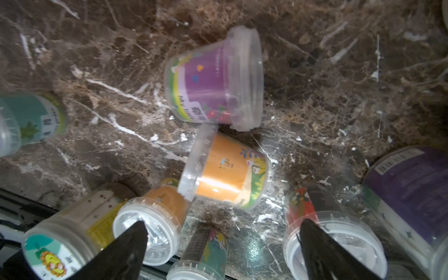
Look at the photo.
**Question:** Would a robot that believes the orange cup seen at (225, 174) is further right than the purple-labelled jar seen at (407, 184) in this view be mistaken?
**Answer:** Yes

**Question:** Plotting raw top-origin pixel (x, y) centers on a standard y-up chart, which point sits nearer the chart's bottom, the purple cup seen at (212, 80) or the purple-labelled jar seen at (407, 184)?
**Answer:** The purple cup

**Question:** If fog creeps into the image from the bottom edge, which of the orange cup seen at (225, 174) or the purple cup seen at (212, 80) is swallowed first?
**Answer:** The orange cup

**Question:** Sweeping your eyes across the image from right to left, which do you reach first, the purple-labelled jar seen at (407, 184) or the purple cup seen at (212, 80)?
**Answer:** The purple-labelled jar

